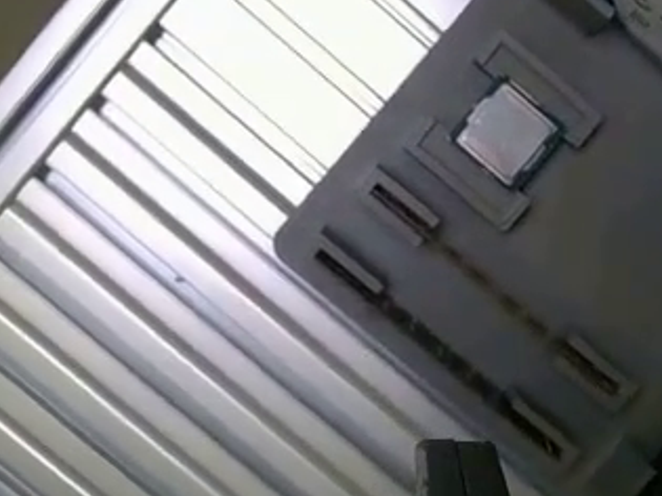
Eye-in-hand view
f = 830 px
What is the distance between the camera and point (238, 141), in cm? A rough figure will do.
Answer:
37 cm.
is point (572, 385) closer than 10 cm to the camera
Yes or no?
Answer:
No.
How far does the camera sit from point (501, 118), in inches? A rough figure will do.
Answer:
13 in.
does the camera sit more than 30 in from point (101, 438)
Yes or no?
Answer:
No.
